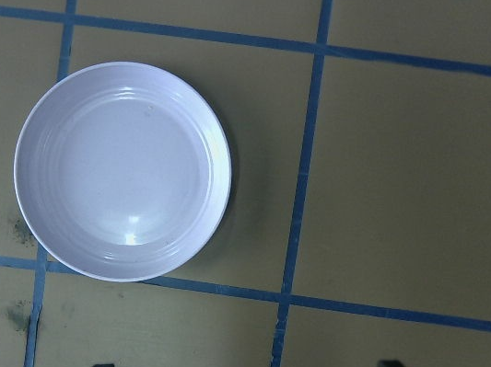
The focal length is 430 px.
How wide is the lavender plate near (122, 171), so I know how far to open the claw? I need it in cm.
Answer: 20.2 centimetres
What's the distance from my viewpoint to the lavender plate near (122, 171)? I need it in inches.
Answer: 16.3 inches
